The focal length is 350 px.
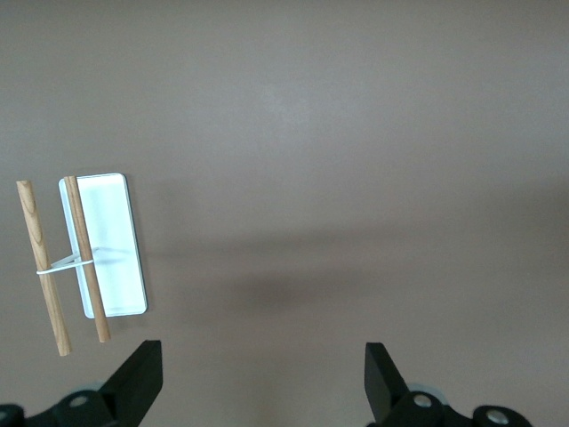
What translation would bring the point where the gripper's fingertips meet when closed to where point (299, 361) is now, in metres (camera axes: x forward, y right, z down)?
(0.445, 0.031, 0.194)

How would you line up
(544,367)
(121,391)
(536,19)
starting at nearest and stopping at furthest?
(121,391)
(536,19)
(544,367)

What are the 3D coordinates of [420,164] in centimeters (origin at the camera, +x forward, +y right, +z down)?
(55.1, 21.3, -8.5)

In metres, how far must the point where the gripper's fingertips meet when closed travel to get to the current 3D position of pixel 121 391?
0.068

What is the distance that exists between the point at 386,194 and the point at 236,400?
45.3 cm

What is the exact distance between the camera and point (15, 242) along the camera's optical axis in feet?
1.887

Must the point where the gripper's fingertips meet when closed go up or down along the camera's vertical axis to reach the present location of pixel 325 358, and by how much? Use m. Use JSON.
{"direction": "down", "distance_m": 0.189}

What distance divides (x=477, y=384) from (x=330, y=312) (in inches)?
11.95

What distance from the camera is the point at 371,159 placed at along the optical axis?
55.1cm

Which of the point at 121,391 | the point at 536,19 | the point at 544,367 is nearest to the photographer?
the point at 121,391

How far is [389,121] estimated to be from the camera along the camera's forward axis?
0.540 metres

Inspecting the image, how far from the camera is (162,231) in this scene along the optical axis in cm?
57.1

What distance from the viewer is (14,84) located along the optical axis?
53.3 centimetres

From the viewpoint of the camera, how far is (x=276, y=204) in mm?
563

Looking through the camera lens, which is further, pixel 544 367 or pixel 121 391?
pixel 544 367

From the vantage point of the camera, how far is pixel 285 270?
58.2 cm

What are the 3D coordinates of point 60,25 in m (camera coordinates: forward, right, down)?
(0.519, -0.345, -0.291)

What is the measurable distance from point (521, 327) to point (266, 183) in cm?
50.9

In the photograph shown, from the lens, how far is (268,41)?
20.53 inches

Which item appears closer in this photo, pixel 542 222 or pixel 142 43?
pixel 142 43

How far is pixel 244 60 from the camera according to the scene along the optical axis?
52.6 centimetres

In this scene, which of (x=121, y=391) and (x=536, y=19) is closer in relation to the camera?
(x=121, y=391)

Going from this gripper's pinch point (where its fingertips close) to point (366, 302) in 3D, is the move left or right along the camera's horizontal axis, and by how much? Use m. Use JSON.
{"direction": "right", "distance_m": 0.147}

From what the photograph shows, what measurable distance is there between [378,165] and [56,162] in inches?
20.46

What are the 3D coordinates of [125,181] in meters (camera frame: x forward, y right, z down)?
(0.558, -0.262, -0.059)

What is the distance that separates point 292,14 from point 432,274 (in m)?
0.472

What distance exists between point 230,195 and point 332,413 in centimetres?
43.7
